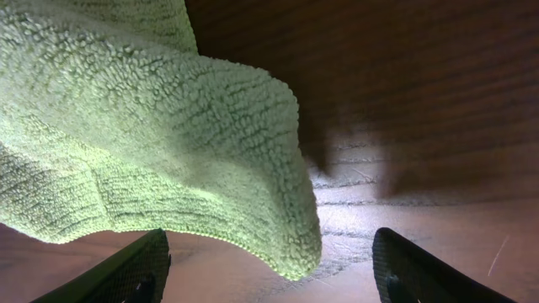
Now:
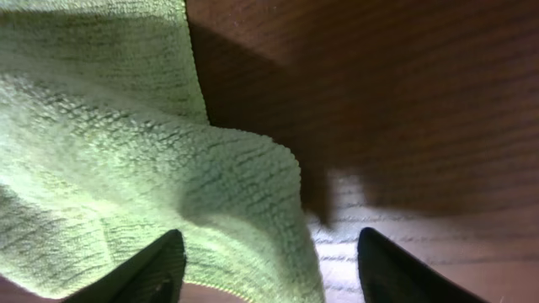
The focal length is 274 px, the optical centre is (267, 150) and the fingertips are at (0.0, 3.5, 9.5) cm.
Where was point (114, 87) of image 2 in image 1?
[91, 17]
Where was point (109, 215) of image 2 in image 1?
[100, 165]
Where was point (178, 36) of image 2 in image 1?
out of view
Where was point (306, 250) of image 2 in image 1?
[303, 189]
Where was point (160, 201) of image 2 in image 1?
[146, 139]
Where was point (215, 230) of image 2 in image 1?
[207, 174]
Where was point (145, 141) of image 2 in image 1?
[124, 68]
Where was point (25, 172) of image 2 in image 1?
[4, 117]
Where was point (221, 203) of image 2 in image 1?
[212, 137]
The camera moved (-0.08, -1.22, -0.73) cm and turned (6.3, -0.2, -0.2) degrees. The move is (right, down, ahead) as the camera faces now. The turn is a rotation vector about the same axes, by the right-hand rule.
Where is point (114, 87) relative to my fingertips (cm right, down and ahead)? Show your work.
In image 1: (91, 17)
Lens distortion: small
Corrected for the turn = (91, 17) rotated by (-6.3, 0.2, 0.2) degrees = (101, 52)
Parallax in y = 52 - 87 = -35 px
Pixels from centre = 52 - 150 = -98 px
Depth = (focal length × move down - pixels from centre × move ahead) / parallax = (274 × (-1.22) - (-98) × (-0.73)) / (-35) = (-334.28 - 71.54) / (-35) = -405.82 / (-35) = 11.6 cm
Right of the camera = (x - centre x) × depth / focal length = (114 - 267) × 11.6 / 274 = -6.5 cm
Down from the camera = (y - centre y) × depth / focal length = (87 - 150) × 11.6 / 274 = -2.7 cm
Offset = (right, down, depth) - fingertips = (-6.5, -2.7, 11.6) - (0.0, 3.5, 9.5) = (-6.5, -6.2, 2.1) cm
Would closing now pinch that exact spot? no
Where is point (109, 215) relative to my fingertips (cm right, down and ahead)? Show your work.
In image 1: (100, 165)
Lens distortion: small
Corrected for the turn = (100, 165) rotated by (-6.3, 0.2, 0.2) degrees = (99, 195)
Parallax in y = 195 - 215 = -20 px
Pixels from centre = 195 - 150 = 45 px
Depth = (focal length × move down - pixels from centre × move ahead) / parallax = (274 × (-1.22) - 45 × (-0.73)) / (-20) = (-334.28 - (-32.85)) / (-20) = -301.43 / (-20) = 15.1 cm
Right of the camera = (x - centre x) × depth / focal length = (109 - 267) × 15.1 / 274 = -8.7 cm
Down from the camera = (y - centre y) × depth / focal length = (215 - 150) × 15.1 / 274 = 3.6 cm
Offset = (right, down, depth) - fingertips = (-8.7, 3.6, 15.1) - (0.0, 3.5, 9.5) = (-8.7, 0.1, 5.6) cm
Would closing now pinch that exact spot? no
